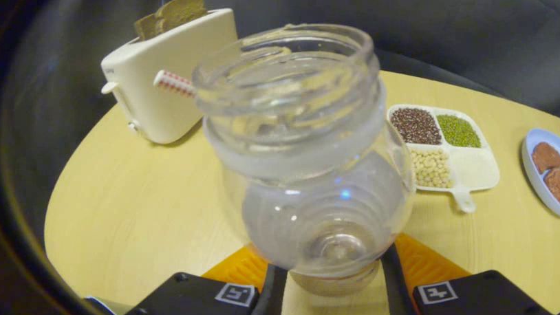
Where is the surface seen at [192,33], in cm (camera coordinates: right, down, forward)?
(-14.2, -19.7, 26.6)

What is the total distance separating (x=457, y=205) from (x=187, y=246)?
1.004 feet

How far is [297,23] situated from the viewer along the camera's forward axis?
524mm

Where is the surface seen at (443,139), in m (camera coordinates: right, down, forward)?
(0.186, -0.023, 0.211)

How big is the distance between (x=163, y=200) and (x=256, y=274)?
0.225 m

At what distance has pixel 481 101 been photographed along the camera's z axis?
264 mm

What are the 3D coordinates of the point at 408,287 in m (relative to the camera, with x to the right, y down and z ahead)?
(0.049, 0.066, 0.070)

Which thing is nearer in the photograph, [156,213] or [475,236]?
[475,236]

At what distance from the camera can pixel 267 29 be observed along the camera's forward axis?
57.4 centimetres

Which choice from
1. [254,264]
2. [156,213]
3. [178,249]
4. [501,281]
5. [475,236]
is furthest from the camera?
[156,213]

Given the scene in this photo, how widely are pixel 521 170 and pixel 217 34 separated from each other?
525mm

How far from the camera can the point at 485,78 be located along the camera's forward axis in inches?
14.71

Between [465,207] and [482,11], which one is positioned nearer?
[465,207]

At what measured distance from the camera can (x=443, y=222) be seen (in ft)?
0.589

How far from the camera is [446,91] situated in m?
0.291

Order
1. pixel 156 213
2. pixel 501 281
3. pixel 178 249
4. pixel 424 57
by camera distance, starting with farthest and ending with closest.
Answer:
pixel 424 57 > pixel 156 213 > pixel 178 249 > pixel 501 281

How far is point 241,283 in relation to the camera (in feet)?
0.293

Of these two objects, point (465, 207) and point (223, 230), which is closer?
point (465, 207)

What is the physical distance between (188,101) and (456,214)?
15.35 inches

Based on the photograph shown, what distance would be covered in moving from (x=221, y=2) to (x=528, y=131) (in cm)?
89.5

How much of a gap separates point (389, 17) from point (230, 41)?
0.382 m

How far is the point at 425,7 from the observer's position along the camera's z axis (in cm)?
32.8

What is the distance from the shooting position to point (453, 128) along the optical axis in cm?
22.1
